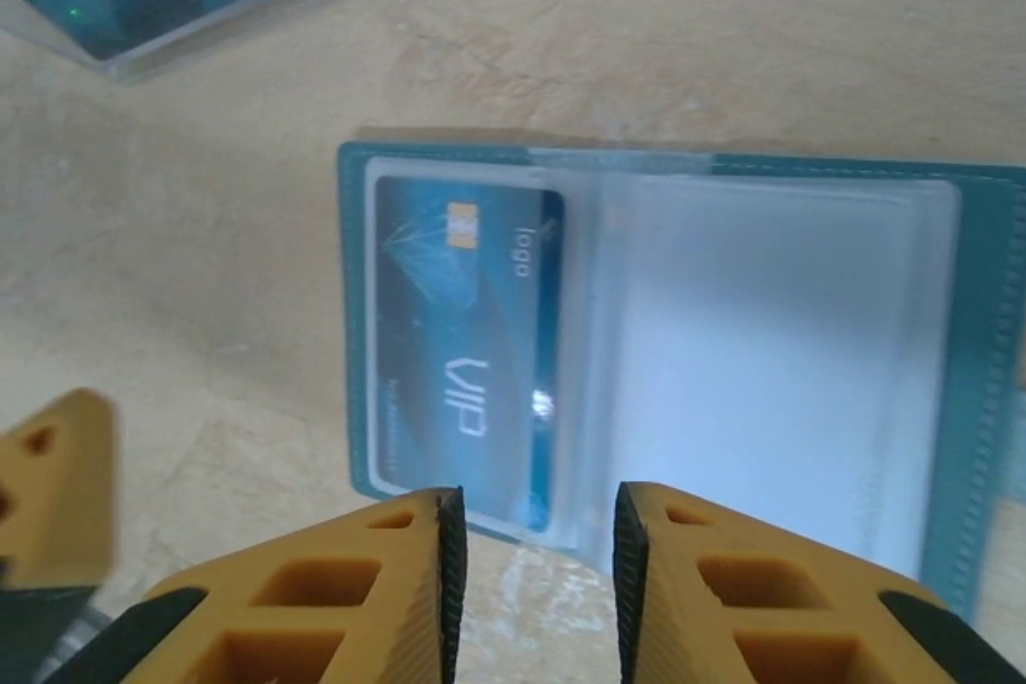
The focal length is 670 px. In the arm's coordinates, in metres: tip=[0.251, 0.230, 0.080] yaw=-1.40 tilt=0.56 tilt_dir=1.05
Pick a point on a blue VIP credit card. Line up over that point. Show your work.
Blue VIP credit card: at (467, 257)
Going straight down, the gripper lands at: (663, 394)
Gap right in the image ≈ -0.050 m
Gap up in the image ≈ 0.029 m
Image right, in the arm's axes = (cos(yaw), sin(yaw)) = (cos(-1.40), sin(-1.40)) = (0.170, -0.985)
Image up, in the arm's axes = (-sin(yaw), cos(yaw)) = (0.985, 0.170)
Move = gap right * image right + gap up * image up = -0.050 * (0.170, -0.985) + 0.029 * (0.985, 0.170) = (0.020, 0.054) m
Target = tip + move = (0.251, 0.230) + (0.020, 0.054) = (0.271, 0.284) m
Distance to move = sqrt(0.020^2 + 0.054^2) = 0.058 m
Lined up already (within 0.02 m)? 0.058 >= 0.02, so no
